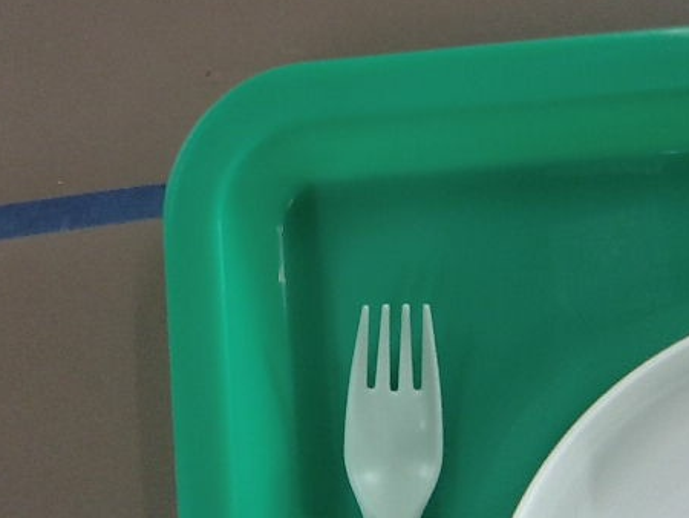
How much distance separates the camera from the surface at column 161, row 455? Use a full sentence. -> The surface at column 161, row 455 has a depth from the camera of 8 inches.
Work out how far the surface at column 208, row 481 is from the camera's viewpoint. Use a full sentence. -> From the lens, the surface at column 208, row 481 is about 7 inches away.
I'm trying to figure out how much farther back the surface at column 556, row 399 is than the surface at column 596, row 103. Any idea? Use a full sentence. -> The surface at column 556, row 399 sits deeper in the scene than the surface at column 596, row 103, by 1 inch.
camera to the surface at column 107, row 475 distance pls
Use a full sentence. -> Measured from the camera, the surface at column 107, row 475 is 8 inches away.
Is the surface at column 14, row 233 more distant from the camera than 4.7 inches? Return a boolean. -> true
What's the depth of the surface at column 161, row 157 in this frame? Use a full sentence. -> Seen from the camera, the surface at column 161, row 157 lies at a depth of 8 inches.
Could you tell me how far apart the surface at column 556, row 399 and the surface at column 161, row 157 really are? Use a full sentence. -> distance from the surface at column 556, row 399 to the surface at column 161, row 157 is roughly 5 inches
